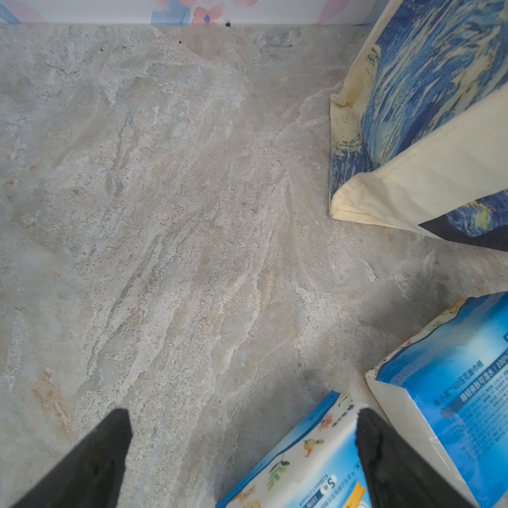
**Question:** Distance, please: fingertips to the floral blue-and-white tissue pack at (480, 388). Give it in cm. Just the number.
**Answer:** 21.3

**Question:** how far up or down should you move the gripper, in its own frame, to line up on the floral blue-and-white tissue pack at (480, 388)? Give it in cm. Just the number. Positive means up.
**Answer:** -8.7

